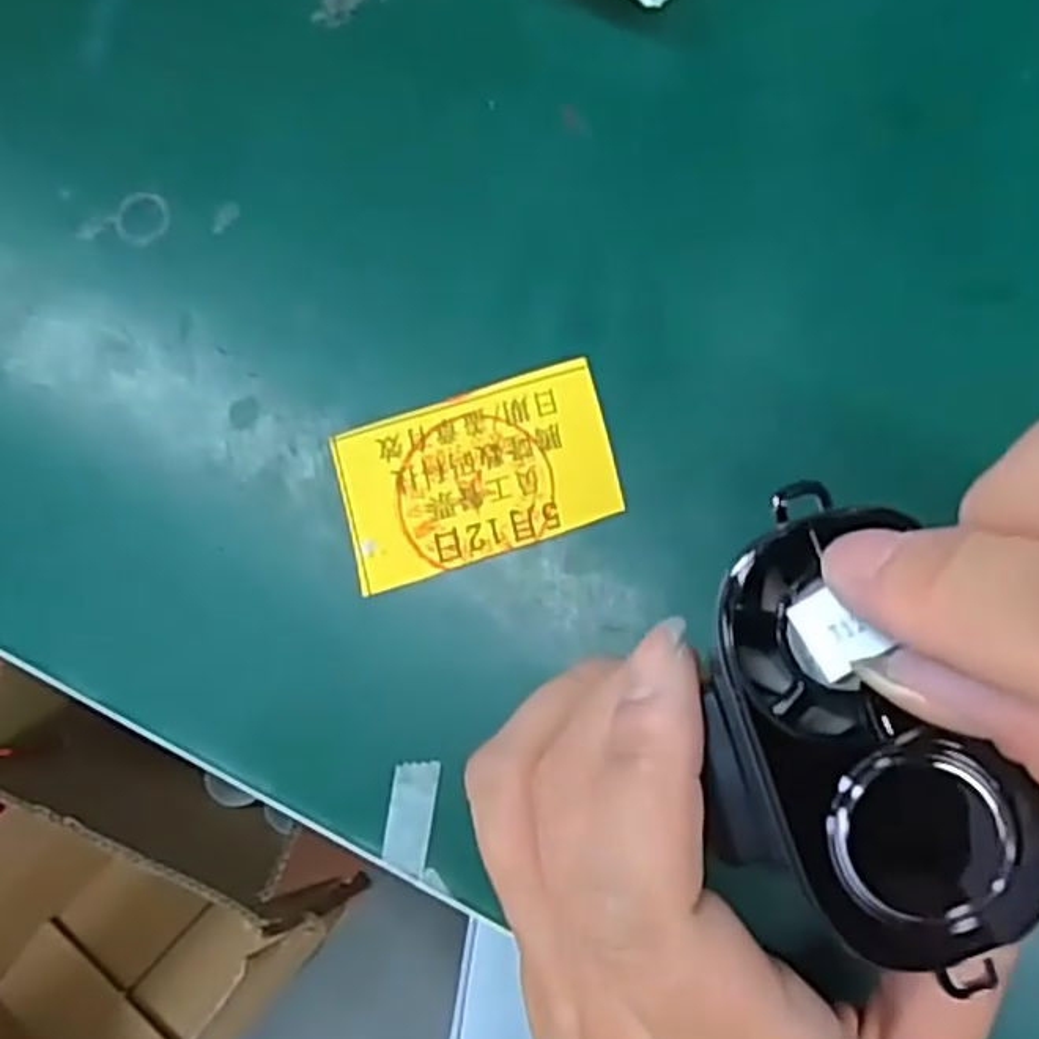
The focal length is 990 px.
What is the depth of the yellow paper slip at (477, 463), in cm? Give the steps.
Opposite edges: (346, 520), (609, 435)
Real size ≈ 6.5 cm
Size in the image = sqrt((609 - 346)^2 + (520 - 435)^2) = 276 px
Depth = focal length * real size / size in the image = 990 * 6.5 / 276 = 23.3 cm
